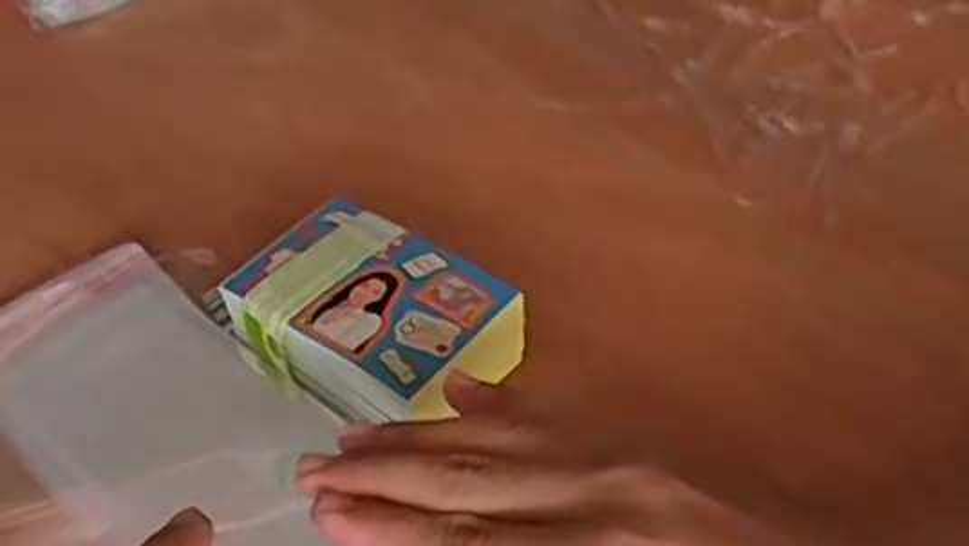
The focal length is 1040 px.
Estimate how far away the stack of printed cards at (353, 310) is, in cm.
38.3
